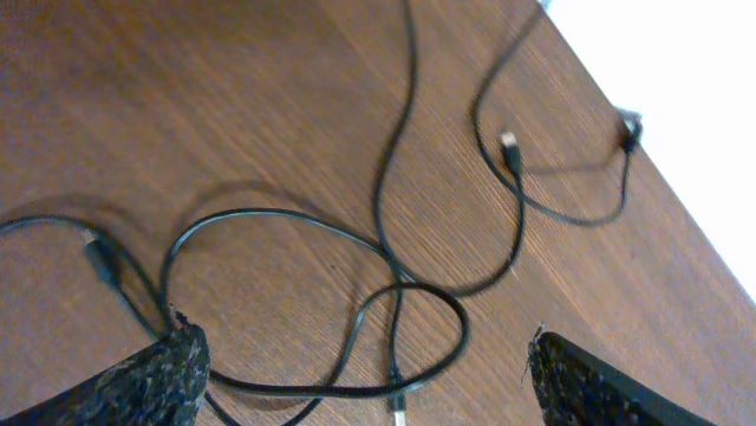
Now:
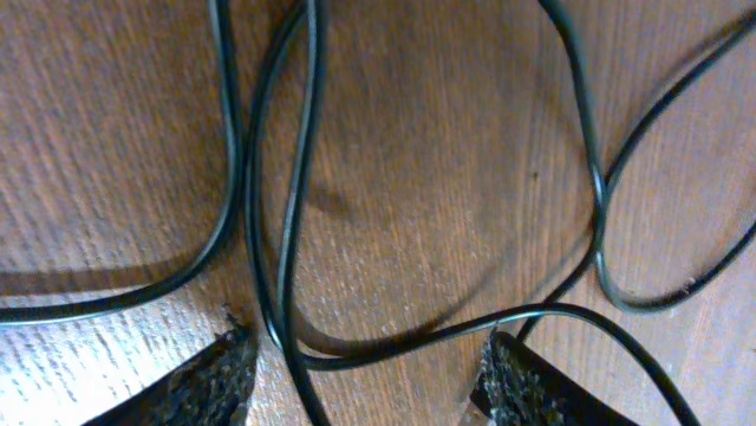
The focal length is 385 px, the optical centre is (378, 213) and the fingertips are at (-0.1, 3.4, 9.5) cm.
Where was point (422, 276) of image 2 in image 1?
[303, 352]
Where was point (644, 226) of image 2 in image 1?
[435, 245]
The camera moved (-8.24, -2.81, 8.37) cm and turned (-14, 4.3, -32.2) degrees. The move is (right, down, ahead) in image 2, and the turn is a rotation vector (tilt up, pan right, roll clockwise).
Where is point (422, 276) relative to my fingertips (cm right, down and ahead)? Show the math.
In image 1: (303, 352)
Lens distortion: small
With the camera's turn undone = (303, 352) rotated by (14, -4.3, 32.2) degrees = (241, 192)
Disparity in x = 241 - 422 = -181 px
Pixels from centre = 241 - 378 = -137 px
Depth = (focal length * move right - pixels from centre * move ahead) / disparity = (385 * (-8.24) - (-137) * 8.37) / (-181) = (-3172.4 - (-1146.69)) / (-181) = -2025.71 / (-181) = 11.2 cm
Right of the camera = (x - centre x) * depth / focal length = (422 - 378) * 11.2 / 385 = 1.3 cm
Down from the camera = (y - centre y) * depth / focal length = (276 - 213) * 11.2 / 385 = 1.8 cm
From the fingertips = (right, down, depth) - fingertips = (1.3, 1.8, 11.2) - (-0.1, 3.4, 9.5) = (1.4, -1.6, 1.7) cm
Between the fingers? no
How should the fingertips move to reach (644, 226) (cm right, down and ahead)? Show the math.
In image 1: (435, 245)
Lens distortion: small
With the camera's turn undone = (435, 245) rotated by (14, -4.3, 32.2) degrees = (407, 173)
Disparity in x = 407 - 644 = -237 px
Pixels from centre = 407 - 378 = 29 px
Depth = (focal length * move right - pixels from centre * move ahead) / disparity = (385 * (-8.24) - 29 * 8.37) / (-237) = (-3172.4 - 242.73) / (-237) = -3415.13 / (-237) = 14.4 cm
Right of the camera ~ 10.1 cm
Down from the camera ~ 0.5 cm
From the fingertips = (right, down, depth) - fingertips = (10.1, 0.5, 14.4) - (-0.1, 3.4, 9.5) = (10.2, -2.9, 4.9) cm
Between the fingers? no
